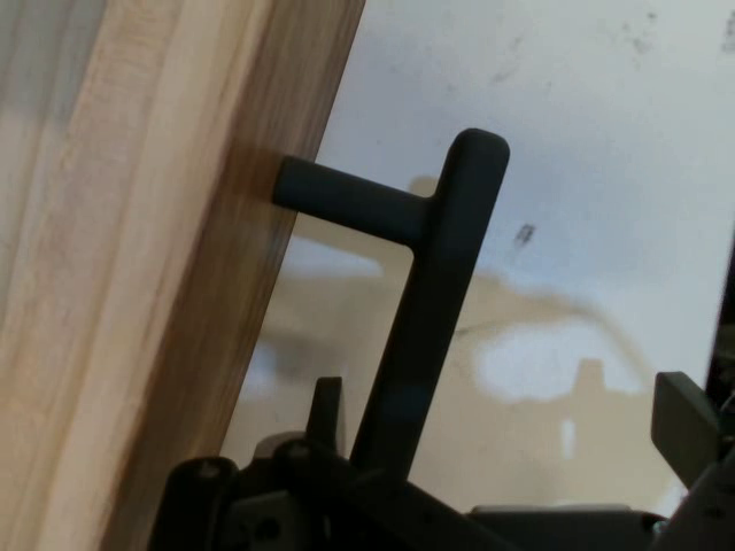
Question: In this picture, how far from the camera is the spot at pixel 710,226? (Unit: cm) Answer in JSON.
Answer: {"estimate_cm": 24.0}

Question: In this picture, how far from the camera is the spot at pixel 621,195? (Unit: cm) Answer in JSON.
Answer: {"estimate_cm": 24.2}

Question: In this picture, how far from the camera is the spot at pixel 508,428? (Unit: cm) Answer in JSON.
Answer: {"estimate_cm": 24.0}

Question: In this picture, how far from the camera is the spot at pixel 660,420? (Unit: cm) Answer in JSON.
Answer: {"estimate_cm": 17.0}

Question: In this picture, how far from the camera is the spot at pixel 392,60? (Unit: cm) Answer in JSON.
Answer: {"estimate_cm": 24.6}

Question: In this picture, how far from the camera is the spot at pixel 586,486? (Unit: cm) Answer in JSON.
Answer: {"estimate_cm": 23.8}

